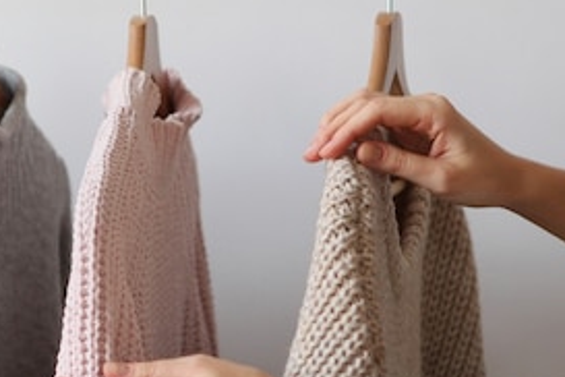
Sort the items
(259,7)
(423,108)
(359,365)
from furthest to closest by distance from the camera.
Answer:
(259,7), (423,108), (359,365)

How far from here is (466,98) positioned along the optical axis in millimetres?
1429

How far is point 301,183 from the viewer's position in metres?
1.44

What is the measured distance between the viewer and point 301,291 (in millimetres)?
1447

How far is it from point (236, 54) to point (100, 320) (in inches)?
26.0

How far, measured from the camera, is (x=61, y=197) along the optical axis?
3.83ft

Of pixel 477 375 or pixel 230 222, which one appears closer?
pixel 477 375

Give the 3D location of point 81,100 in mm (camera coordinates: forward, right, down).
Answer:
(1434, -225, -99)

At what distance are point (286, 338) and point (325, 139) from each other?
579 mm

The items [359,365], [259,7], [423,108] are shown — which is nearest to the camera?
[359,365]

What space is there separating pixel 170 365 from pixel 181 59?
0.65m

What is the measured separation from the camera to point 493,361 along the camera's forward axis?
1.46 meters

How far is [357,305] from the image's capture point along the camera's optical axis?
821mm

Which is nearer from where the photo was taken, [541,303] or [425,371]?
[425,371]

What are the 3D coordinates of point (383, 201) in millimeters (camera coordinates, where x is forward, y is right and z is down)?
(938, 73, 10)

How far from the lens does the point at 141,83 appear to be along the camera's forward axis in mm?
964

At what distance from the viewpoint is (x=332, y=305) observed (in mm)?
826

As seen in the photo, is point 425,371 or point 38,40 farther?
point 38,40

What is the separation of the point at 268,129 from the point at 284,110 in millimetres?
28

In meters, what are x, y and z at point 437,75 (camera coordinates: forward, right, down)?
(1.42, 0.17, -0.12)

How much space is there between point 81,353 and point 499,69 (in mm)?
755

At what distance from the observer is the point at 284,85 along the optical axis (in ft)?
4.69

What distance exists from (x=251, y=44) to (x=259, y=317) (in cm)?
31
